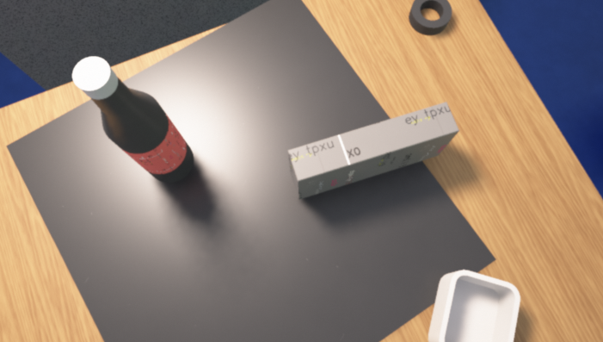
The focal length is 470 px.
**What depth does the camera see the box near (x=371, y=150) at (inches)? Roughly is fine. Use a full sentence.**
The box near (x=371, y=150) lies at roughly 20 in from the camera.

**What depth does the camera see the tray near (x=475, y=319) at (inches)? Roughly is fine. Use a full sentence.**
The tray near (x=475, y=319) lies at roughly 21 in from the camera.

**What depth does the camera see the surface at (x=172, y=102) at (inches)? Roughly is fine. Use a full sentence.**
The surface at (x=172, y=102) lies at roughly 25 in from the camera.

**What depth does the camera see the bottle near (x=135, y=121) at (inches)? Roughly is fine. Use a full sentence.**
The bottle near (x=135, y=121) lies at roughly 17 in from the camera.

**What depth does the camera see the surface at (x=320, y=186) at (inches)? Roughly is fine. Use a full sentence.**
The surface at (x=320, y=186) lies at roughly 22 in from the camera.

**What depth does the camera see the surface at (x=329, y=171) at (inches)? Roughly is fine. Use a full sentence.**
The surface at (x=329, y=171) lies at roughly 20 in from the camera.

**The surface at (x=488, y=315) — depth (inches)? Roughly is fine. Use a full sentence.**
From the viewpoint of this photo, the surface at (x=488, y=315) is 21 in away.

